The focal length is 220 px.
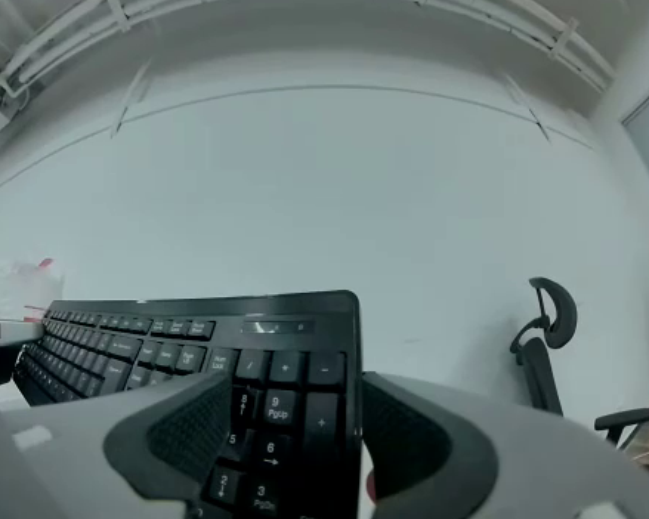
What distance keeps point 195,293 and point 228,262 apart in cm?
13.8

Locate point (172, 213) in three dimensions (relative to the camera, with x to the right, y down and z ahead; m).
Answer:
(-0.531, -0.166, 0.670)

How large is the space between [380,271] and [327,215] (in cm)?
24.2

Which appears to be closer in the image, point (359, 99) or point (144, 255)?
point (144, 255)

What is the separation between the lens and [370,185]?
76.7 centimetres

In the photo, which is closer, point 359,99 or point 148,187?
point 148,187

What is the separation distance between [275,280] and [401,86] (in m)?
1.169

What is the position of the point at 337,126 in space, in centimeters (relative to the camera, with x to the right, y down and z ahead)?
(6.6, -54.7, 85.0)

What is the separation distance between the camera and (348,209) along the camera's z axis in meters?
0.727

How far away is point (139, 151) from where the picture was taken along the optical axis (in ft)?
2.462

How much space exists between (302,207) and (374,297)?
0.361 metres

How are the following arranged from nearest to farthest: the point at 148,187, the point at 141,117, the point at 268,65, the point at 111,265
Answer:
1. the point at 111,265
2. the point at 148,187
3. the point at 141,117
4. the point at 268,65

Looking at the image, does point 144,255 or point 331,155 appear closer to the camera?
point 144,255

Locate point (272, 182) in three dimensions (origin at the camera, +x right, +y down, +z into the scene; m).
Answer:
(-0.175, -0.268, 0.737)

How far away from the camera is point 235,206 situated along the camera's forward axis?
27.45 inches

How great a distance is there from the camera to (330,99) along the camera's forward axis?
2.973 ft

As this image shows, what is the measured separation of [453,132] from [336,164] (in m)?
0.630

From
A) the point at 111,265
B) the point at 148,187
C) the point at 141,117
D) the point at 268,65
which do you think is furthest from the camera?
the point at 268,65

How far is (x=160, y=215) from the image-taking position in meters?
0.664

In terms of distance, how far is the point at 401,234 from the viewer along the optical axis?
71.7 cm

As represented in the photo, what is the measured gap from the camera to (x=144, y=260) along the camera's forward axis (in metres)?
0.608

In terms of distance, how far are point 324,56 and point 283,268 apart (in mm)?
1293

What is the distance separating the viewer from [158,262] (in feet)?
2.010
